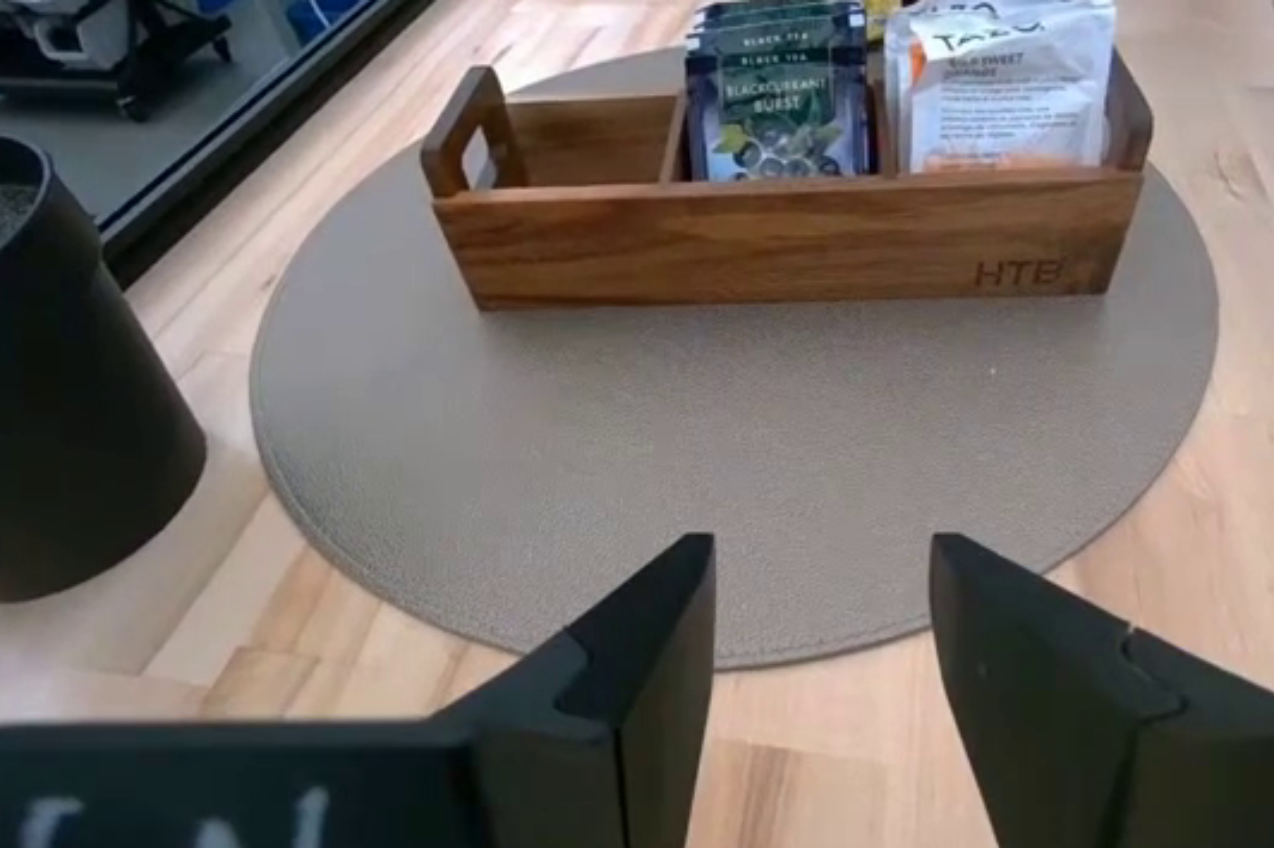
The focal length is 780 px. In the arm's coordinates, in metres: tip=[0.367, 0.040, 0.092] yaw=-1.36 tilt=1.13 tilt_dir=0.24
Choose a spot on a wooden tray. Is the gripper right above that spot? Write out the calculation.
Wooden tray: at (592, 231)
Going straight down, the gripper lands at: (831, 813)
Offset right in the image ~ -0.071 m
Offset up in the image ~ 0.180 m
Image right, in the arm's axes = (cos(yaw), sin(yaw)) = (cos(-1.36), sin(-1.36)) = (0.209, -0.978)
Image up, in the arm's axes = (-sin(yaw), cos(yaw)) = (0.978, 0.209)
Move = offset right * image right + offset up * image up = -0.071 * (0.209, -0.978) + 0.180 * (0.978, 0.209) = (0.161, 0.107) m
Goal = tip + move = (0.367, 0.040) + (0.161, 0.107) = (0.528, 0.147) m
Distance to move = sqrt(0.161**2 + 0.107**2) = 0.193 m
Lined up (within 0.02 m)? 0.193 >= 0.02, so no
